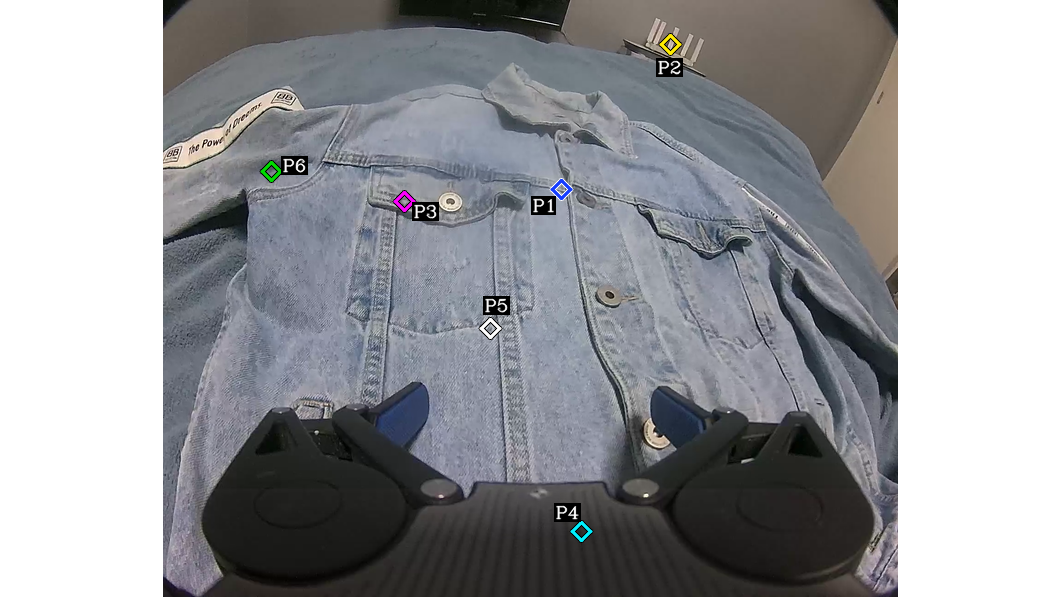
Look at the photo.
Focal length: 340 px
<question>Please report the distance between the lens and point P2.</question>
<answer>122.1 centimetres</answer>
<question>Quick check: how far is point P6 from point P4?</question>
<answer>31.5 centimetres</answer>
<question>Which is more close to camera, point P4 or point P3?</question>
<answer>Point P4</answer>
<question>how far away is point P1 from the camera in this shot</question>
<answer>29.4 centimetres</answer>
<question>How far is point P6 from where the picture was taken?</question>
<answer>20.1 centimetres</answer>
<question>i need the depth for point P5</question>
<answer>19.8 centimetres</answer>
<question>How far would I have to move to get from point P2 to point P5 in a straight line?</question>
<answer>180.3 centimetres</answer>
